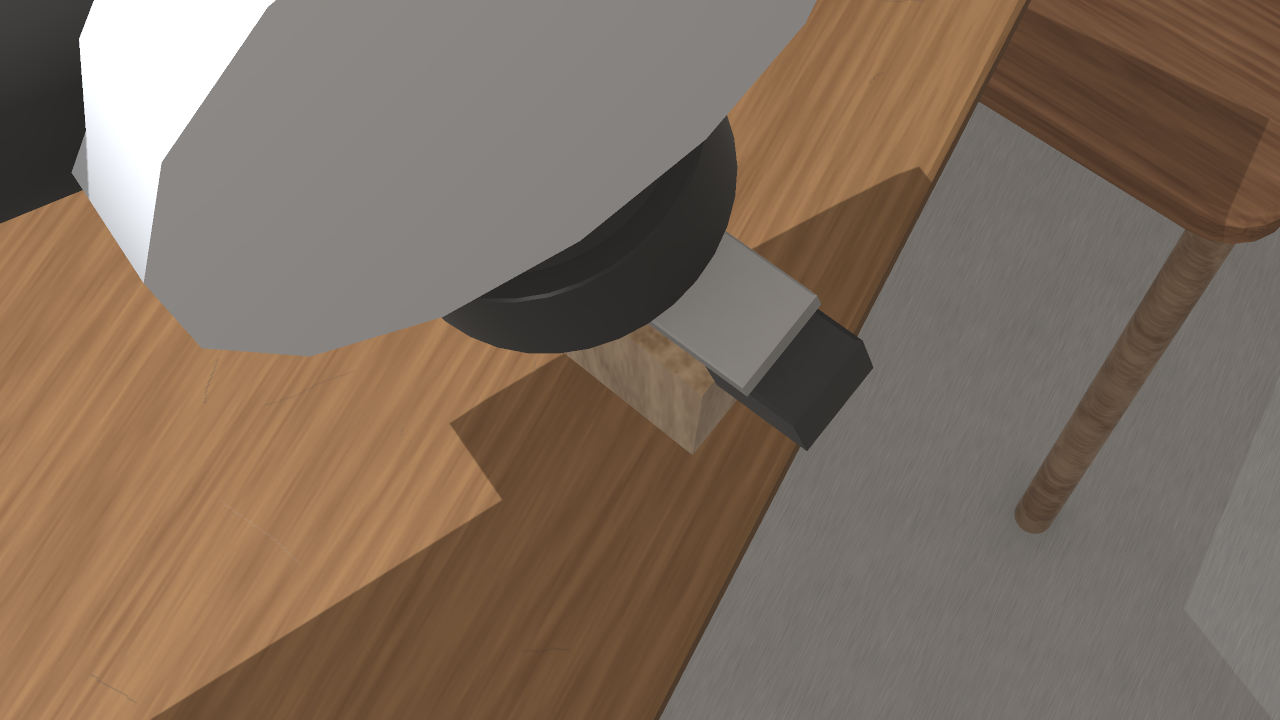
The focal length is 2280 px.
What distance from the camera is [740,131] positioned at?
2.238 ft

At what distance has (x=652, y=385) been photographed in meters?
0.48

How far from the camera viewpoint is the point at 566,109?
0.29 m

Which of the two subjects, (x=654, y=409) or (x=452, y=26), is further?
(x=654, y=409)

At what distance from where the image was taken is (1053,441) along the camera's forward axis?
1676mm

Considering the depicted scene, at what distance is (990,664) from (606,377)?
1115 millimetres

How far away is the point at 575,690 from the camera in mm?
601

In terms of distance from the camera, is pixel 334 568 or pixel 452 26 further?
pixel 334 568

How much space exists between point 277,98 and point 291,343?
0.06 m

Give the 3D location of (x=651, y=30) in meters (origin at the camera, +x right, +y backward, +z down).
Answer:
(0.001, -0.282, -0.041)

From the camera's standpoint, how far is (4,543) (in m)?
0.60

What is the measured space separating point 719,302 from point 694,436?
10.3 centimetres

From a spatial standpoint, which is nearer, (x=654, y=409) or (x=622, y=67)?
(x=622, y=67)

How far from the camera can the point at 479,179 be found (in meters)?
0.29

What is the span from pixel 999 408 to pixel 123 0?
148.0 cm

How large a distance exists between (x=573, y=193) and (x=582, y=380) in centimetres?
33.5

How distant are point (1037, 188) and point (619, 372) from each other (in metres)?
1.32

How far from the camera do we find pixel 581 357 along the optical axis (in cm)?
52.9

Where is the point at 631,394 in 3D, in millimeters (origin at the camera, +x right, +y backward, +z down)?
(-2, -523, 8)

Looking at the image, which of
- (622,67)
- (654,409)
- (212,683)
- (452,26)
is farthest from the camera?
(212,683)

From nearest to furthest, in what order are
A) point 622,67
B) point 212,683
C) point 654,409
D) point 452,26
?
point 452,26 → point 622,67 → point 654,409 → point 212,683

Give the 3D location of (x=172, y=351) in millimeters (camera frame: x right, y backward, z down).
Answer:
(-130, -634, -2)

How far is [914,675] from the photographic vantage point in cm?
158.6
